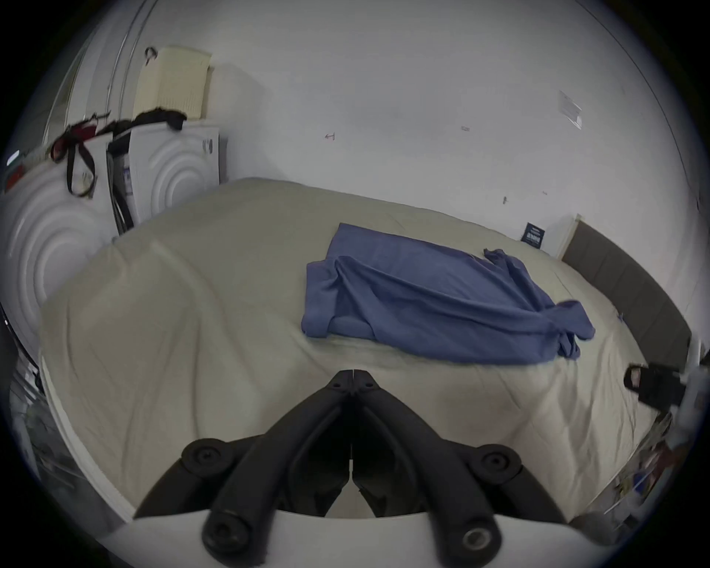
Operator: Which of these is closer to the viewer: the point at <329, 405> or the point at <198, 183>?
A. the point at <329, 405>
B. the point at <198, 183>
Robot: A
Operator: Let me know how far beyond the point at <283, 306> the point at <285, 238> sits along the viewing direction.
A. 9cm
B. 16cm
C. 27cm
Robot: B
Operator: Estimate the real-world distance between the point at <283, 306> and the point at <421, 321>.
A. 19cm
B. 12cm
Robot: A
Operator: Depth of the point at <421, 321> from the viewer?
A. 28cm
B. 19cm
C. 9cm
D. 13cm
Robot: A
Operator: Is the point at <446, 308> or the point at <492, 439> the nearer one?
A. the point at <492, 439>
B. the point at <446, 308>
Robot: A
